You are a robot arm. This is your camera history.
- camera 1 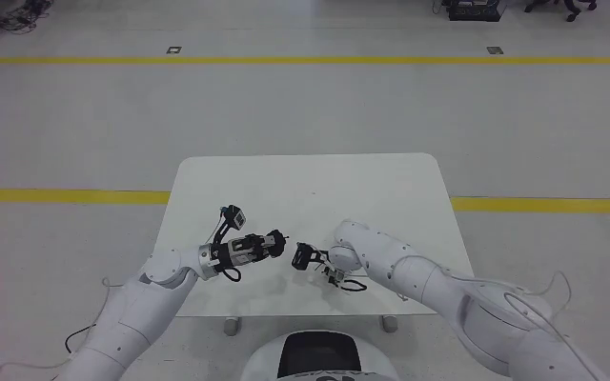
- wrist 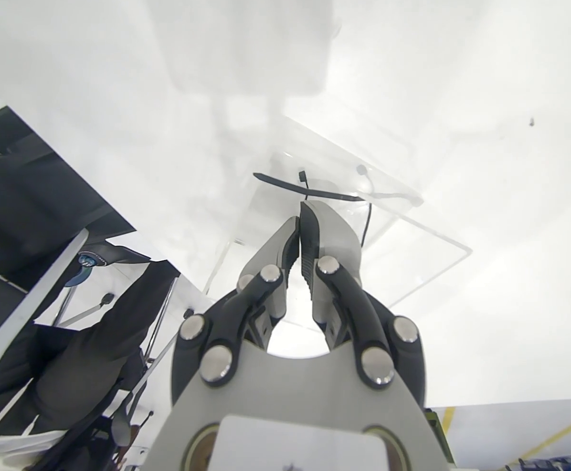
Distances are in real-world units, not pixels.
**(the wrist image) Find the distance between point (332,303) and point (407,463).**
0.043 m

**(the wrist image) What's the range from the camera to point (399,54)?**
0.075 m

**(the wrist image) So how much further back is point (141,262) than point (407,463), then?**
0.668 m

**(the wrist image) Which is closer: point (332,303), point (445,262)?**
point (332,303)

